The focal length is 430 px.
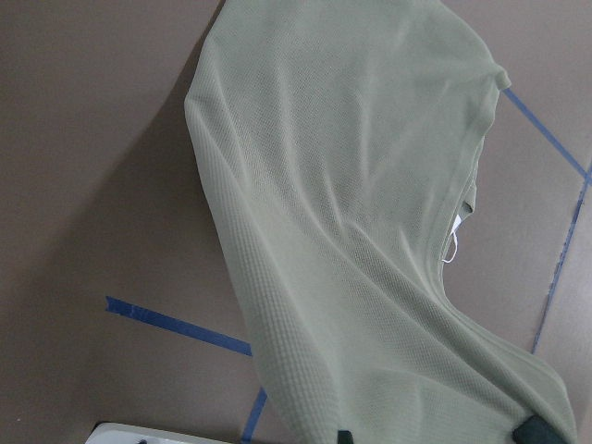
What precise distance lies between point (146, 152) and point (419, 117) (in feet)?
0.906

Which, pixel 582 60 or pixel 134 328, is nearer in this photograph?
pixel 134 328

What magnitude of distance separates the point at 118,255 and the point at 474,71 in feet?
1.337

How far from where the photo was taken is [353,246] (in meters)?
0.387

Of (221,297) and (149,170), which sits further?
(221,297)

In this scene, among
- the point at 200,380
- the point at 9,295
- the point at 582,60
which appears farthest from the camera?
the point at 582,60

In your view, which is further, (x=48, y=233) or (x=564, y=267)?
(x=564, y=267)

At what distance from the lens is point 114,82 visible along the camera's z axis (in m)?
0.302

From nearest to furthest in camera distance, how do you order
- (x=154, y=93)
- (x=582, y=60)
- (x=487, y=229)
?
(x=154, y=93) < (x=487, y=229) < (x=582, y=60)

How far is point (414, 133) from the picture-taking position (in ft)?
1.451

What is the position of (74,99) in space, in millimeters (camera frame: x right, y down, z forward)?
(-150, -84, 290)

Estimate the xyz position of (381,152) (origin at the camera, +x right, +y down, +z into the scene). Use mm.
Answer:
(83, -70, 419)

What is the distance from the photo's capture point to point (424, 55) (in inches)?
17.49

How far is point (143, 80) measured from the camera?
31.2 centimetres

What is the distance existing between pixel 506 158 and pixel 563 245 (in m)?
0.178

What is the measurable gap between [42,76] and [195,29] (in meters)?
0.115

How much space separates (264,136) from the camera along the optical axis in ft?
1.142

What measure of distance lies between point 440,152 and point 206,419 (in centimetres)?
34.4

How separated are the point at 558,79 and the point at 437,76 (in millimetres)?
249

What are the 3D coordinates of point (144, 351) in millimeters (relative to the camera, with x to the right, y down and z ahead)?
(-115, 96, 325)

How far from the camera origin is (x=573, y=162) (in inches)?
23.95

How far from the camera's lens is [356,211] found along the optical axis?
0.397 meters

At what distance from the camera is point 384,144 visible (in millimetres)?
421
